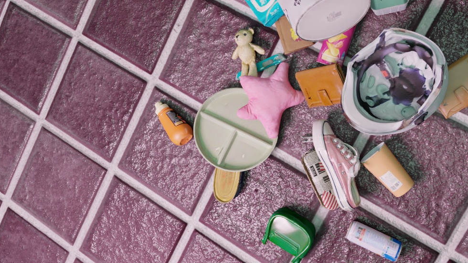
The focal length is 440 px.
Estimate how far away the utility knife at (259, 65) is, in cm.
121.4
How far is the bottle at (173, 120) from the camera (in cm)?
127.0
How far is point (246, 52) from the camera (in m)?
1.165
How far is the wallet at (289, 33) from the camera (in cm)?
117.8
